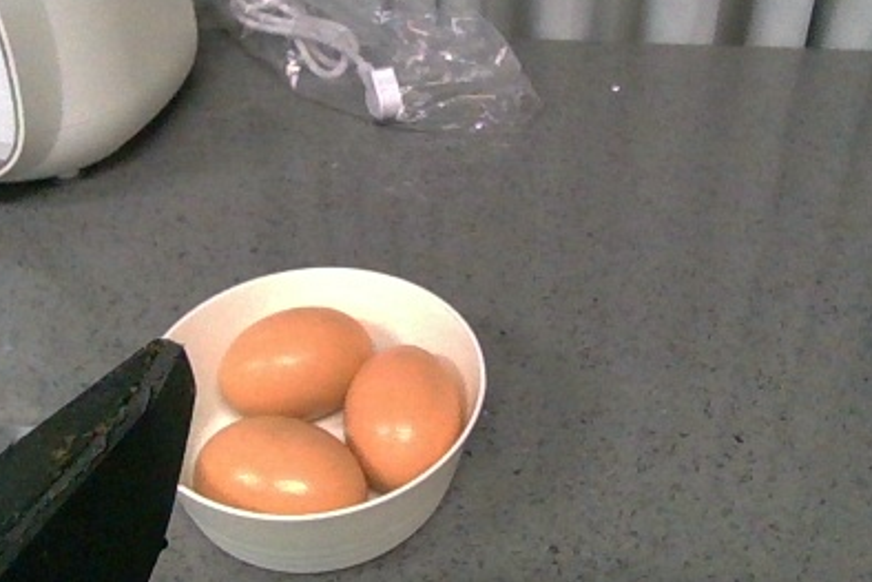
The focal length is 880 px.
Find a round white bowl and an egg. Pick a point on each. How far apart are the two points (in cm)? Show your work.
Round white bowl: at (399, 310), depth ≈ 35.1 cm
Egg: at (291, 366), depth ≈ 32.1 cm
Gap across the image ≈ 4.1 cm
Depth gap = 35.1 - 32.1 = 3.0 cm
Total distance = √(gap across the image² + depth gap²) = √(4.1² + 3.0²) = 5.1 cm
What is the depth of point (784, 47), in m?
0.699
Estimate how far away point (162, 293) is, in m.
0.417
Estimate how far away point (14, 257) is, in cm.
43.9
